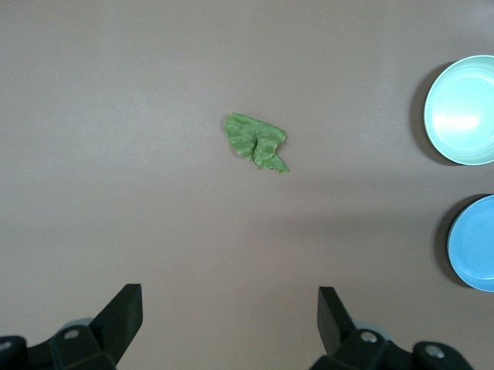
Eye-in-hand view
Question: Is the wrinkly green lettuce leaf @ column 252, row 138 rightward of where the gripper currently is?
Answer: Yes

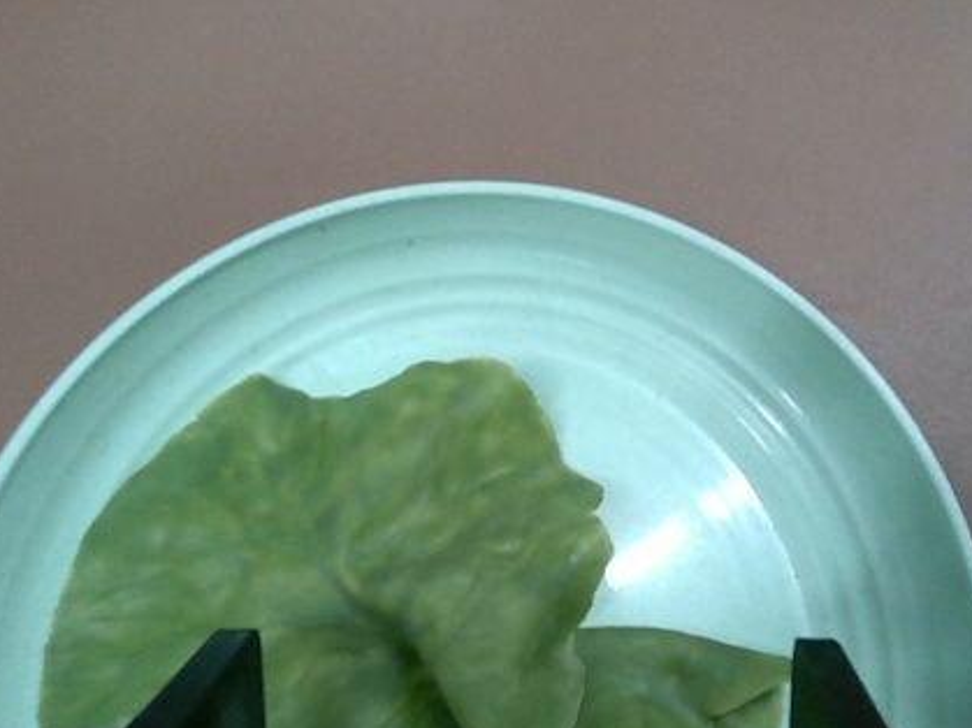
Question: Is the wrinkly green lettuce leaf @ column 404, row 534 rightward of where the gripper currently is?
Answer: No

